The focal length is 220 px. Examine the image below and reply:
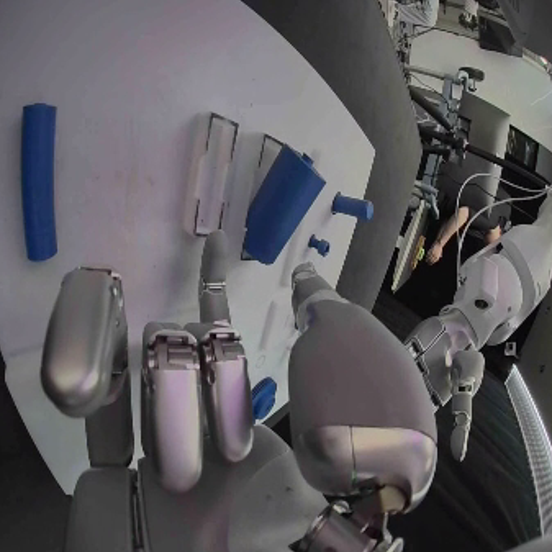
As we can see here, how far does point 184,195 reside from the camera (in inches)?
4.61

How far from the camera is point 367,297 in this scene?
58.6 cm

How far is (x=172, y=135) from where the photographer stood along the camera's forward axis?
0.100 m

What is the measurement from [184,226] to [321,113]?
149mm

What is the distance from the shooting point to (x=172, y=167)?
106mm

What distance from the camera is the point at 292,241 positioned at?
0.210 metres

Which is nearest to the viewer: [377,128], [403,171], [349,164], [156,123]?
[156,123]

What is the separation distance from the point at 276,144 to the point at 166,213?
7.5 centimetres

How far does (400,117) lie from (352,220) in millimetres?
229

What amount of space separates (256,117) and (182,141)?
5.5 cm

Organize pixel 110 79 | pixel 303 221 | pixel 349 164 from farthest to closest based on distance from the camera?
1. pixel 349 164
2. pixel 303 221
3. pixel 110 79

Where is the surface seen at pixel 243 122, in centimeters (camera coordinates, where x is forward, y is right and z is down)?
(12.9, -1.9, -8.0)

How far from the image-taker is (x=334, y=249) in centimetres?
28.7

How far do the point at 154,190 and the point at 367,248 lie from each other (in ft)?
1.358

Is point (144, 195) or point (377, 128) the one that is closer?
point (144, 195)

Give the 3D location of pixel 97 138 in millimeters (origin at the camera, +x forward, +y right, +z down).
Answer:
(72, -78, -53)

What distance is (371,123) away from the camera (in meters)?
0.274

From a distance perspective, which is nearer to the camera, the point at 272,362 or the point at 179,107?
the point at 179,107

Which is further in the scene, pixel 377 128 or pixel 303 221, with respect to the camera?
pixel 377 128

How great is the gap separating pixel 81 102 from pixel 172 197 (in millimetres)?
63

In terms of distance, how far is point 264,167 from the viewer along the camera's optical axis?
0.436 feet

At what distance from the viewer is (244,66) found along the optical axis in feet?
0.377

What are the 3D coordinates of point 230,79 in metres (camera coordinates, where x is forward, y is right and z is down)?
(0.112, -0.025, -0.095)
